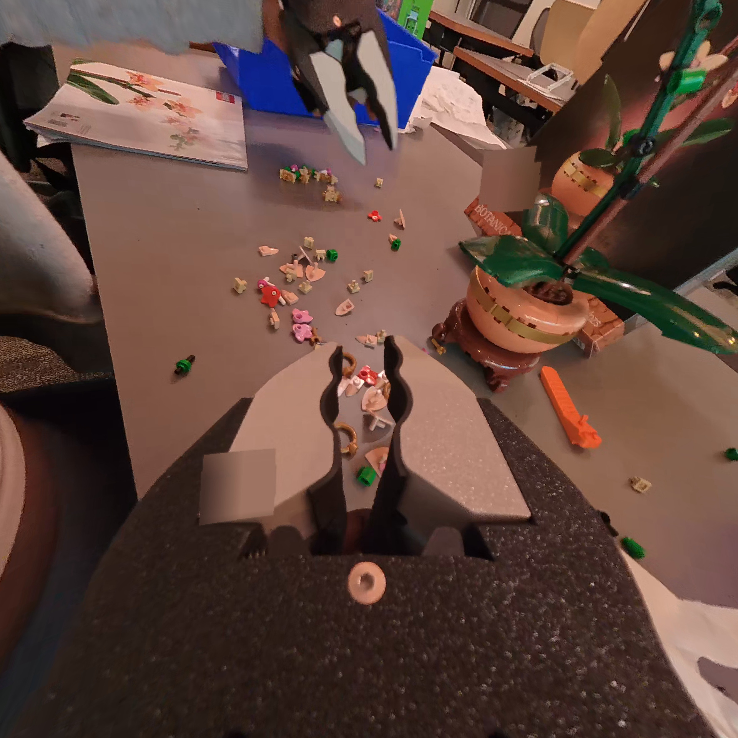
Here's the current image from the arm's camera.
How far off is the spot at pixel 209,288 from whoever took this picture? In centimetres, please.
~22.3 cm
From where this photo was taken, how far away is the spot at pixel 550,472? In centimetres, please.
~7.2 cm
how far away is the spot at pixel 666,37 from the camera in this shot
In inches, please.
~9.4 in
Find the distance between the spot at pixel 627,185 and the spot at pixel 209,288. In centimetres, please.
~25.5 cm
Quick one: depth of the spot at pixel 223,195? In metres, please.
~0.293 m
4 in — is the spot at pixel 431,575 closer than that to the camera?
yes
